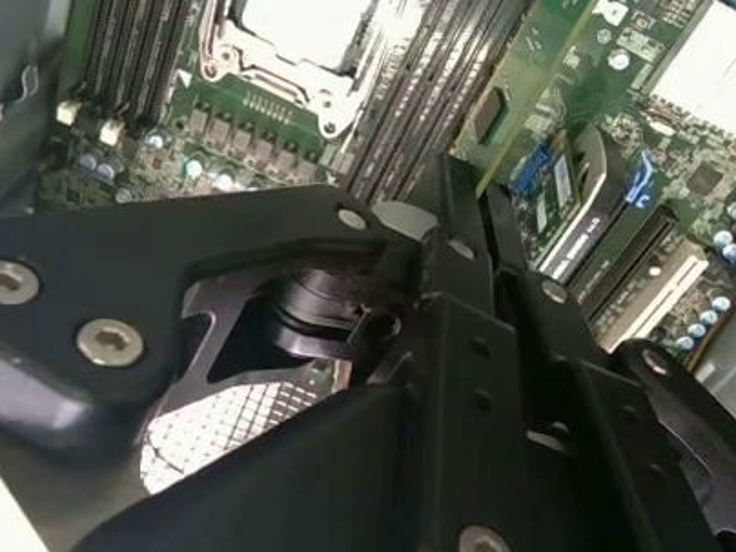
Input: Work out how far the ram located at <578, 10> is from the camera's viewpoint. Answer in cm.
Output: 27.1 centimeters
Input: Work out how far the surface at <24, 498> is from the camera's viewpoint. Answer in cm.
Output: 7.0 centimeters
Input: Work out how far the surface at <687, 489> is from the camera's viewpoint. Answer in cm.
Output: 8.6 centimeters
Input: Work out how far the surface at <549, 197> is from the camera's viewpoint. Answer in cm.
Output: 27.1 centimeters
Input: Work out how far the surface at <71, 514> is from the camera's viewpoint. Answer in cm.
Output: 7.1 centimeters
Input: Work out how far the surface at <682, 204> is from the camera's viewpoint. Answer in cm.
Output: 31.0 centimeters
